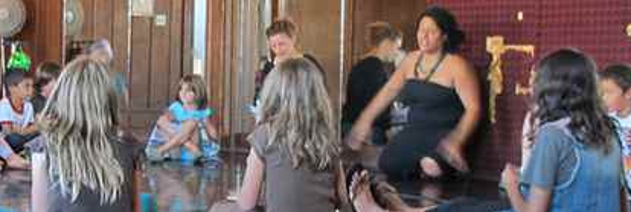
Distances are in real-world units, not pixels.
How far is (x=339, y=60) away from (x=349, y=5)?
1.35ft

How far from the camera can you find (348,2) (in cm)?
894

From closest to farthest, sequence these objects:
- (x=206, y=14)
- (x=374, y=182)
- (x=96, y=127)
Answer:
1. (x=96, y=127)
2. (x=374, y=182)
3. (x=206, y=14)

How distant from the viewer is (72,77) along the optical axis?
12.3 feet

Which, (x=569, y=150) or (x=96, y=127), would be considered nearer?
(x=96, y=127)

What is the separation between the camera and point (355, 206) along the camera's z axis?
17.7ft

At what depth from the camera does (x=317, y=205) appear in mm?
4326

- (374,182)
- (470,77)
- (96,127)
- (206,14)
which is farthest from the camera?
(206,14)

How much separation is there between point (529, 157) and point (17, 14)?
928cm

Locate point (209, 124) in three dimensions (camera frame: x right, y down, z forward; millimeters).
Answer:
(-770, 134, 8819)

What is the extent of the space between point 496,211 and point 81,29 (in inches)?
314

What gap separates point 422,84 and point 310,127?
363 cm

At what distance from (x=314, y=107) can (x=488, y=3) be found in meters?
3.97

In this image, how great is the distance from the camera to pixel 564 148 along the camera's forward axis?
14.6 ft

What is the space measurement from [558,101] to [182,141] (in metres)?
4.54

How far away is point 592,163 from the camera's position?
450cm

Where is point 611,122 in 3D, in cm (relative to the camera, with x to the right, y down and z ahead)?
(108, 6, 460)

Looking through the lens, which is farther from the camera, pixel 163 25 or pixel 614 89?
pixel 163 25

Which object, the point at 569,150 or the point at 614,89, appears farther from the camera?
the point at 614,89

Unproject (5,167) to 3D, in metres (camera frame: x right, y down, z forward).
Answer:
(-2.05, 0.41, 7.89)

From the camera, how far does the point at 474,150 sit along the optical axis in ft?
26.4

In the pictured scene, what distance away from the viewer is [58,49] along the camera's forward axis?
41.6ft

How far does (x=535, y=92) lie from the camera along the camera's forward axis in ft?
14.8
